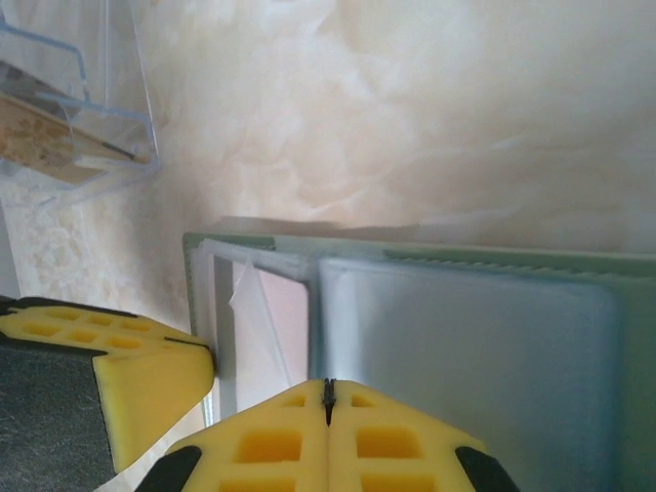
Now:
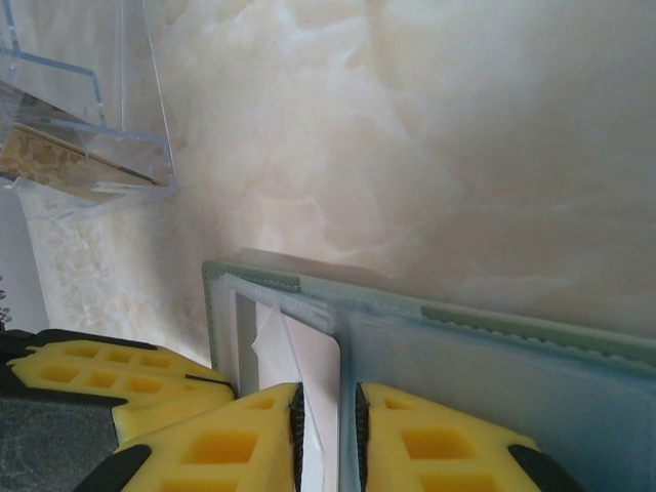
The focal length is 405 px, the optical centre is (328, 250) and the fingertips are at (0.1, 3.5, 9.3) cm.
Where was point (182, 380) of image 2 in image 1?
[162, 341]
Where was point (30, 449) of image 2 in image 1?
[11, 395]
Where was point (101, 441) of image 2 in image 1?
[82, 389]
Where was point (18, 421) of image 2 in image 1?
[1, 368]
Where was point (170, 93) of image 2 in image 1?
[153, 74]
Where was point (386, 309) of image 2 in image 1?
[353, 254]
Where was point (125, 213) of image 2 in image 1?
[107, 196]
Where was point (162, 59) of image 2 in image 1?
[145, 41]
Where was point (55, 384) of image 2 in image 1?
[37, 337]
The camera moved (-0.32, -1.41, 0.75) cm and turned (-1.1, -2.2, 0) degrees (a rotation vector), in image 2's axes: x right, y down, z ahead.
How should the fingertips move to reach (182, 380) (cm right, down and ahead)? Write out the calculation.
Match in image 1: (162, 341)
Lens distortion: small
Without the rotation = (162, 341) rotated by (1.1, 2.2, 0) degrees = (181, 332)
Parallax in y = 332 - 380 = -48 px
Pixels from centre = 332 - 250 = 82 px
Depth = (focal length · move down - pixels from centre · move ahead) / parallax = (405 · (-1.41) - 82 · 0.75) / (-48) = (-571.05 - 61.5) / (-48) = -632.55 / (-48) = 13.2 cm
Right of the camera = (x - centre x) · depth / focal length = (182 - 328) · 13.2 / 405 = -4.8 cm
Down from the camera = (y - centre y) · depth / focal length = (380 - 250) · 13.2 / 405 = 4.2 cm
Offset = (right, down, depth) - fingertips = (-4.8, 4.2, 13.2) - (0.1, 3.5, 9.3) = (-4.9, 0.7, 3.9) cm
Between the fingers? no
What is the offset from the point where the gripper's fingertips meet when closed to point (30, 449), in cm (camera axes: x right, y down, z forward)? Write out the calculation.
Match in image 1: (11, 395)
Lens distortion: small
Without the rotation = (11, 395) rotated by (1.1, 2.2, 0) degrees = (37, 382)
Parallax in y = 382 - 449 = -67 px
Pixels from centre = 382 - 250 = 132 px
Depth = (focal length · move down - pixels from centre · move ahead) / parallax = (405 · (-1.41) - 132 · 0.75) / (-67) = (-571.05 - 99) / (-67) = -670.05 / (-67) = 10.0 cm
Right of the camera ≈ -7.5 cm
Down from the camera ≈ 5.0 cm
Offset = (right, down, depth) - fingertips = (-7.5, 5.0, 10.0) - (0.1, 3.5, 9.3) = (-7.6, 1.5, 0.7) cm
Between the fingers? no
